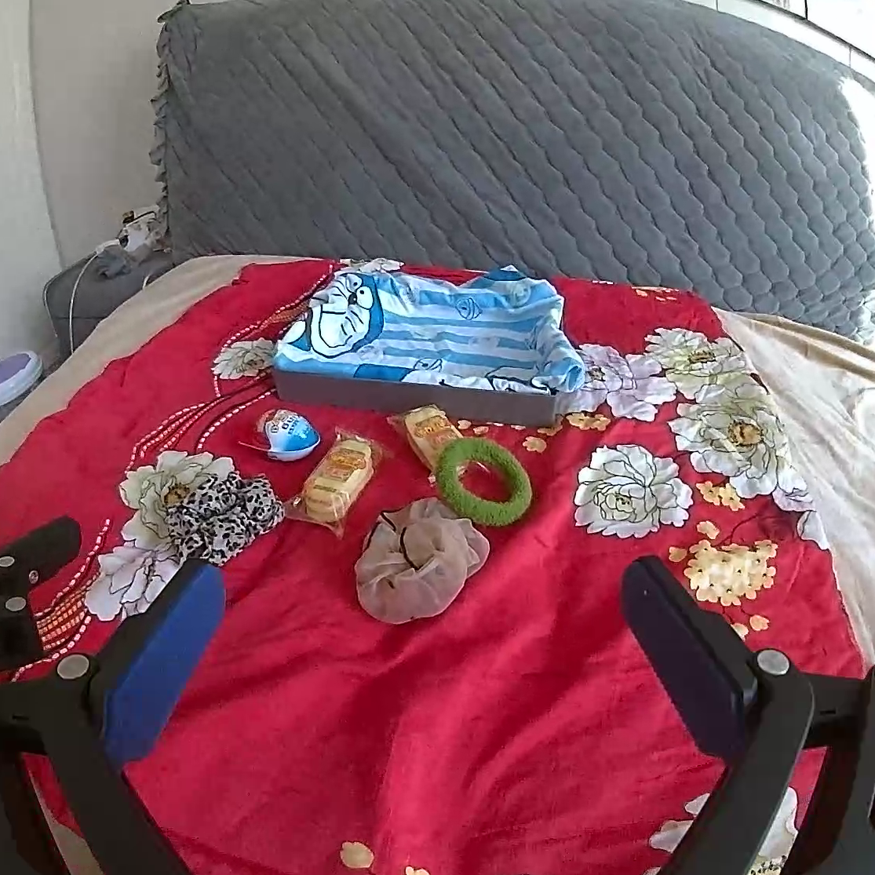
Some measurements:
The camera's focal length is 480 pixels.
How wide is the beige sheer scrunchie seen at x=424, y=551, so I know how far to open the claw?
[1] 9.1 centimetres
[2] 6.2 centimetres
[1] 9.1 centimetres
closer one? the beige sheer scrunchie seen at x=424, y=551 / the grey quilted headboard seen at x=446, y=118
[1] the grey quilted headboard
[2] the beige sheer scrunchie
[2] the beige sheer scrunchie
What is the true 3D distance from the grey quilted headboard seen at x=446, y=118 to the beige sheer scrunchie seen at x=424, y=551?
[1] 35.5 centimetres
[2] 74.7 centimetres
[2] 74.7 centimetres
